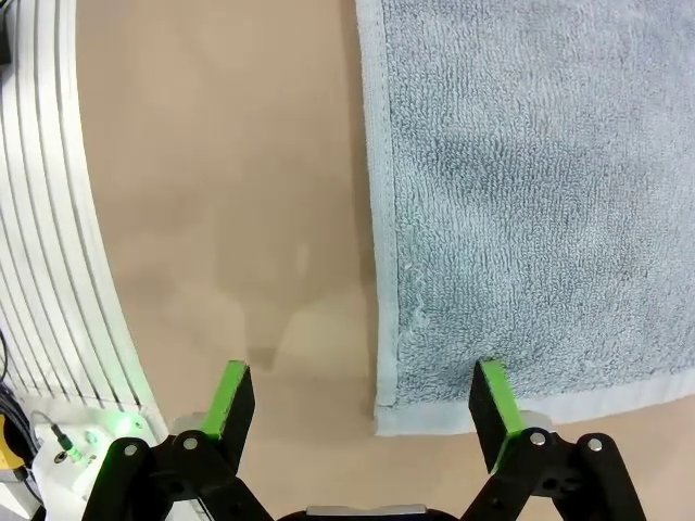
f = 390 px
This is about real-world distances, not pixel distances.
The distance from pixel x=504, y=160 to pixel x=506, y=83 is 1 inch.
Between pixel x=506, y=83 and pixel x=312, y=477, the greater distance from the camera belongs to pixel x=312, y=477.
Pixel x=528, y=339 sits 6 inches from the camera.
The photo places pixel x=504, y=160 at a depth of 5 inches.
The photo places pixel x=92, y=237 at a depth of 11 inches.
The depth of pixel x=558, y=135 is 4 inches.
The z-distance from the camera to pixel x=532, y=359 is 6 inches.
